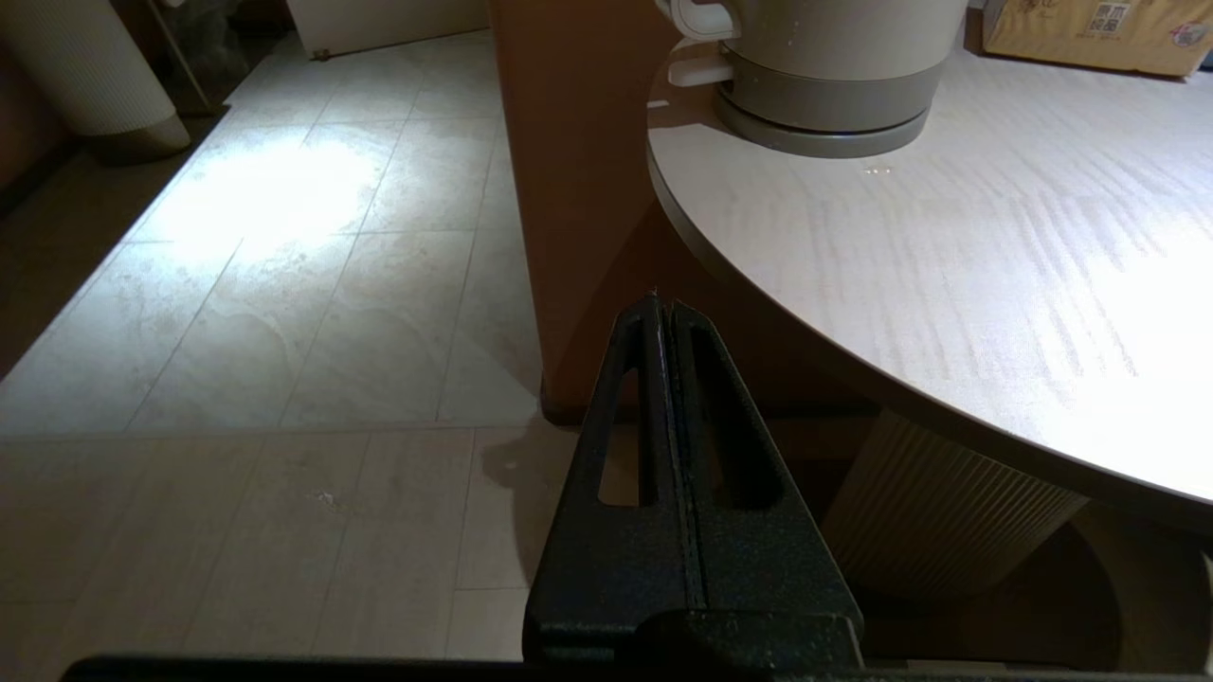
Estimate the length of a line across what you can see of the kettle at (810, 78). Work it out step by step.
Actual size: about 15.6 cm
Edge pixels: (670, 78), (939, 78)
Size in the image = 939 - 670 = 269 px
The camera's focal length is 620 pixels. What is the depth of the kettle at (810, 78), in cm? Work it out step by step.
Depth = focal length * actual size / size in the image = 620 * 15.6 / 269 = 36.0 cm
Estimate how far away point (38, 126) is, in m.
1.605
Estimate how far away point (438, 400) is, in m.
1.122
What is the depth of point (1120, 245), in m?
0.312
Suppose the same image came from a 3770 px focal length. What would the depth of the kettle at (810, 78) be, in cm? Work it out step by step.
Depth = focal length * actual size / size in the image = 3770 * 15.6 / 269 = 218.6 cm
